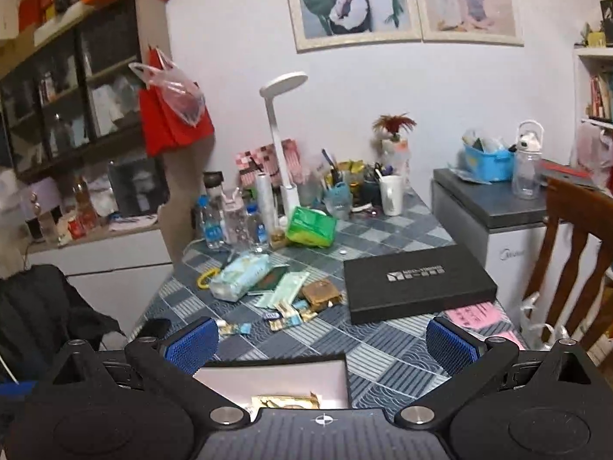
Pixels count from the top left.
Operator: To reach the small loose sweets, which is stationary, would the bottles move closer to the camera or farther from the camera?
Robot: closer
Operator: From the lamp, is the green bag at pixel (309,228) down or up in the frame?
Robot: down
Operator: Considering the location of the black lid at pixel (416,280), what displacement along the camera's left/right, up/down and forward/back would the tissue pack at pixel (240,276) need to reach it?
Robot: right by 402 mm, then down by 2 mm, then back by 79 mm
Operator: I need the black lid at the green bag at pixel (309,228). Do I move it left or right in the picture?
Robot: left
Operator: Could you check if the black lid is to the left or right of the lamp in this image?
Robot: right
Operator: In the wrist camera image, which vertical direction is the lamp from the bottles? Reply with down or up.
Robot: up
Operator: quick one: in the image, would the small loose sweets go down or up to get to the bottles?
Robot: up
